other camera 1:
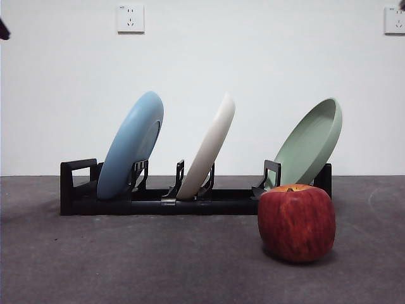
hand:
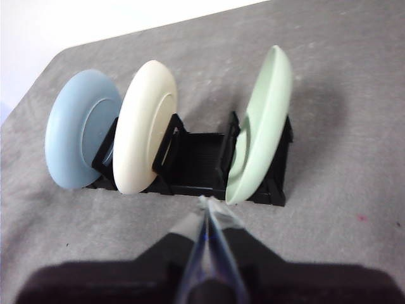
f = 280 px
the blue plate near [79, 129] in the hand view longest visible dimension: 18.8 centimeters.
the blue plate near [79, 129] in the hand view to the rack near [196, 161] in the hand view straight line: 18.7 centimeters.
